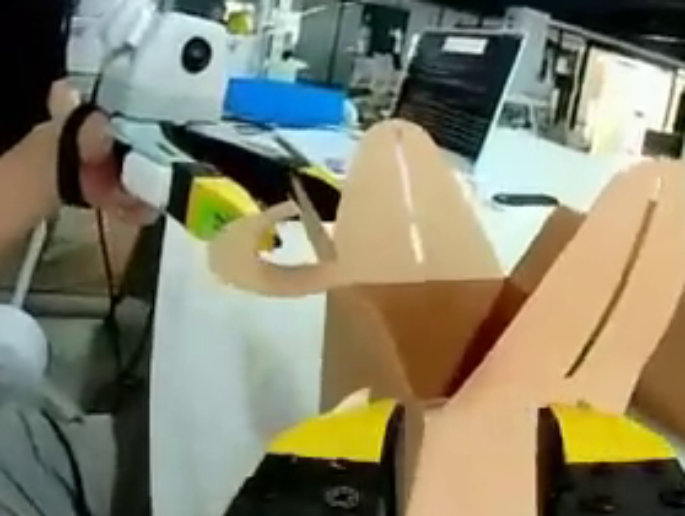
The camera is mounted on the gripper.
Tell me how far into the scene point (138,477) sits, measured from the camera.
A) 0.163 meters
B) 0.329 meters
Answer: B
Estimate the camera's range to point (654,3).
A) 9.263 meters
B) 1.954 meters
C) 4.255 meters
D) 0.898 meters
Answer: C
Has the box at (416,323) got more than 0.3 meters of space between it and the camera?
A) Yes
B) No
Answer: B
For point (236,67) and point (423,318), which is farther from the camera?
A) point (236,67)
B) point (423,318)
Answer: A
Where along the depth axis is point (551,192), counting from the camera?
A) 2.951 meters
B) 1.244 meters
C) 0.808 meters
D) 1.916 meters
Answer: C
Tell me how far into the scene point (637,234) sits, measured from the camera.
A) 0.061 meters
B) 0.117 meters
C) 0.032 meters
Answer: B
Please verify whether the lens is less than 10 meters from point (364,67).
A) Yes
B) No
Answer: A
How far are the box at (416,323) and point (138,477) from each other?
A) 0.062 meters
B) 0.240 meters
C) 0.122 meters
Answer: B
